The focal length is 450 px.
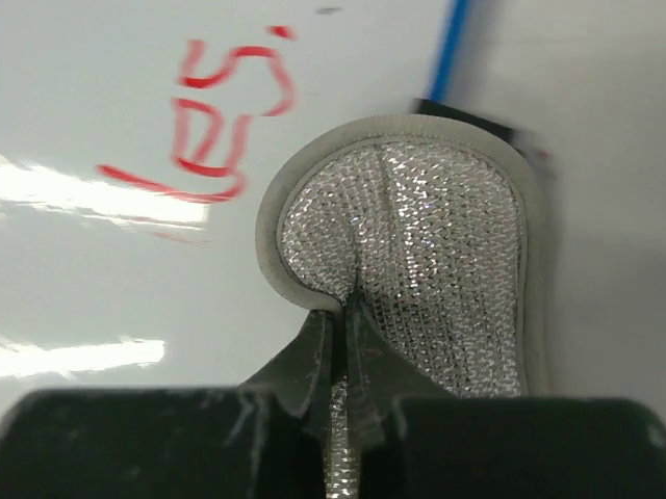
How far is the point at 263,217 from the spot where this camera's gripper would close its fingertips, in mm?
39

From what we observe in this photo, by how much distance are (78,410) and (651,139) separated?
0.442 ft

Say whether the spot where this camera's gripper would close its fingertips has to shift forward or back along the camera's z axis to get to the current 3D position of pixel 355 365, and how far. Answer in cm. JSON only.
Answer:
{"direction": "back", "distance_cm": 6.0}

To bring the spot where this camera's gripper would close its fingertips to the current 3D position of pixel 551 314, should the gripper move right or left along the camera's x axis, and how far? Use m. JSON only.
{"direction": "right", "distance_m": 0.062}

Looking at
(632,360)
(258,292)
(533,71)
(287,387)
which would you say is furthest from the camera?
(258,292)

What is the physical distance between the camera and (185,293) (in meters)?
0.19

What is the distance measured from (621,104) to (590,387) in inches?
3.06

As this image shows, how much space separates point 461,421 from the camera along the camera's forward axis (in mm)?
32

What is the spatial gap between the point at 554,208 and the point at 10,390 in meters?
0.24

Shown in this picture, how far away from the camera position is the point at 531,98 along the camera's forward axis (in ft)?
0.46

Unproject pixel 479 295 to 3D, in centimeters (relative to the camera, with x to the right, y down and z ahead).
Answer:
(4.8, 1.5, 14.5)

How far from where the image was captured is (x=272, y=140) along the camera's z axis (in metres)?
0.18

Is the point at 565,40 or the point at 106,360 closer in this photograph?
the point at 565,40

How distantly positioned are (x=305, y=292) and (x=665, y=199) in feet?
0.34

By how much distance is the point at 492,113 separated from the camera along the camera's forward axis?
5.85 inches

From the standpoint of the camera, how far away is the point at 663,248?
0.11 meters

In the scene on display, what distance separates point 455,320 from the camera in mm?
148

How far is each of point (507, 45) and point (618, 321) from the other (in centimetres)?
9.3

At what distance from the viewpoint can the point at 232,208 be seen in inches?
7.23

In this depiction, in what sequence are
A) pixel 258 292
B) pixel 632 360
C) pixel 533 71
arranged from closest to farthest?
1. pixel 632 360
2. pixel 533 71
3. pixel 258 292

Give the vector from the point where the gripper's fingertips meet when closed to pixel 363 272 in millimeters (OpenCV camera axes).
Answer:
(7, -11, 2)

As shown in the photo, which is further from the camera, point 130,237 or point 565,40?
point 130,237

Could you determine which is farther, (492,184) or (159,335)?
(159,335)

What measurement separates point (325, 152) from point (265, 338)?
83 millimetres

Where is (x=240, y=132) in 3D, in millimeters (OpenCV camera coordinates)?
(-37, -47, 180)

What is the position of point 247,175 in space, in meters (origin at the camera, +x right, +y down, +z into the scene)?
(-0.034, -0.030, 0.182)

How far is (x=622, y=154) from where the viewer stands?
0.12 metres
